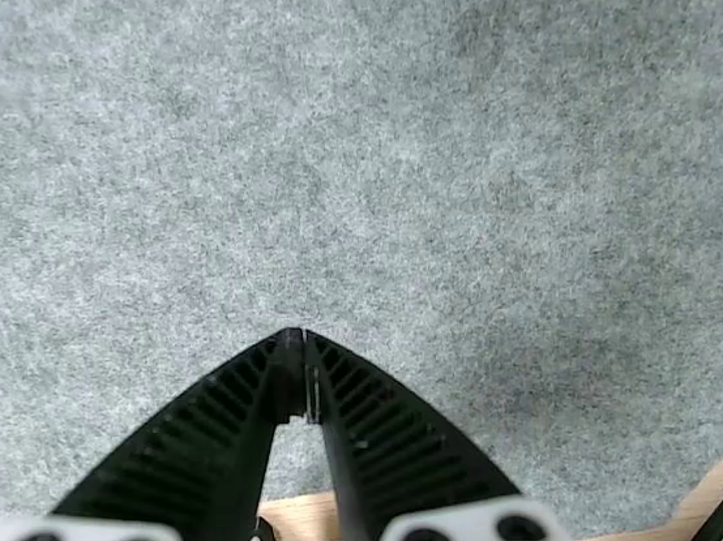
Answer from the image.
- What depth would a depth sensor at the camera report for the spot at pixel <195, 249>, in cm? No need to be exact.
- roughly 22 centimeters
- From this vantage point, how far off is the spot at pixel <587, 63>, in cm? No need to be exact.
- roughly 20 centimeters
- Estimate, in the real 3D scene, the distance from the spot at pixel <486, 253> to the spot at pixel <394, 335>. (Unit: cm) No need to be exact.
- roughly 5 centimeters
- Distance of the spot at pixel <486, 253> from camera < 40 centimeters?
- yes
